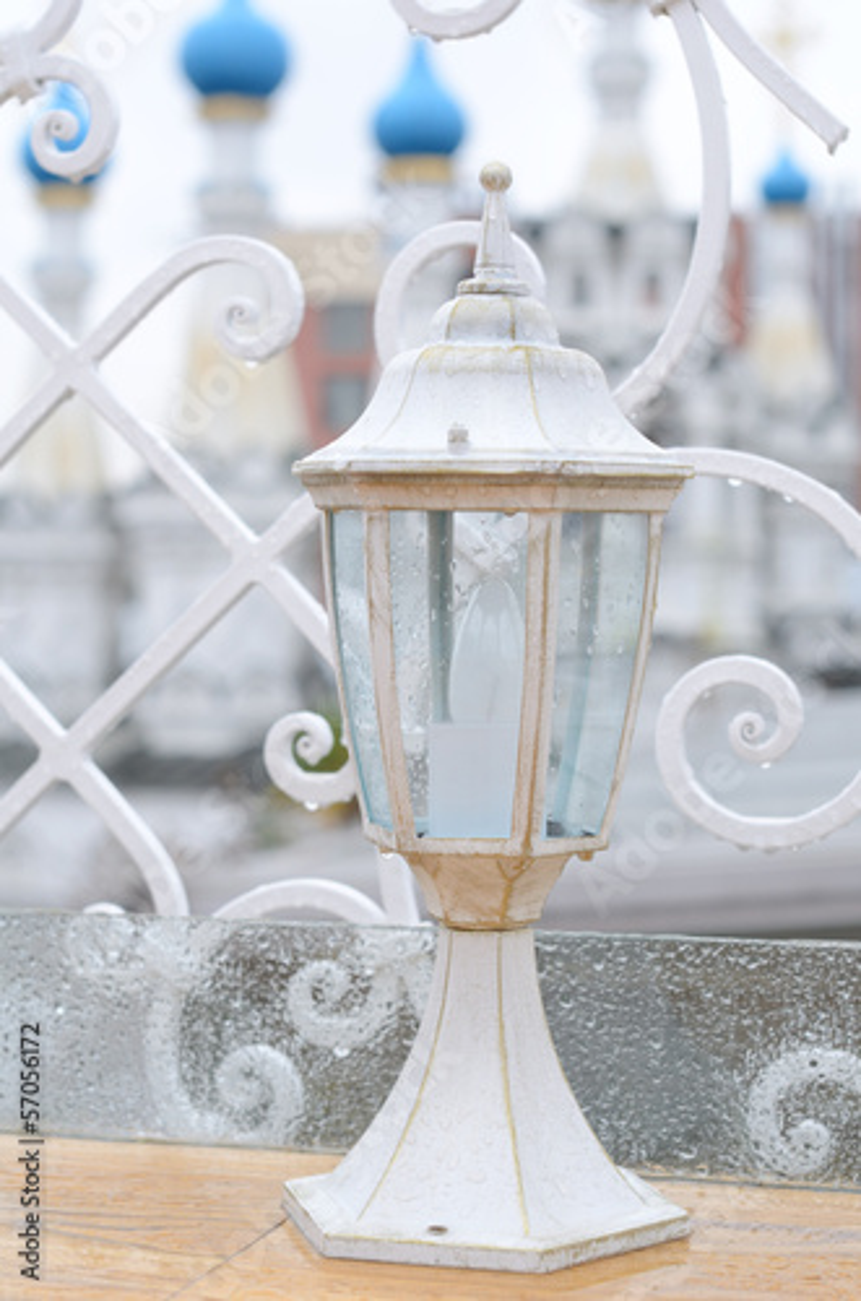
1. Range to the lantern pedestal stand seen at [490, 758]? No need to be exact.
About 1.1 m.
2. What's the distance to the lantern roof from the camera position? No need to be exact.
About 1.1 m.
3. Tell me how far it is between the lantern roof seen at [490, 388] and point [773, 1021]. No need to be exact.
About 0.3 m.
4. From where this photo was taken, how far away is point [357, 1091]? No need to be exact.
About 1.3 m.
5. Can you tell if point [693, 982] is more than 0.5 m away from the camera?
Yes.
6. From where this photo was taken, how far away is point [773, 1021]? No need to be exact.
About 1.3 m.
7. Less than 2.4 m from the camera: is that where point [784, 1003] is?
Yes.
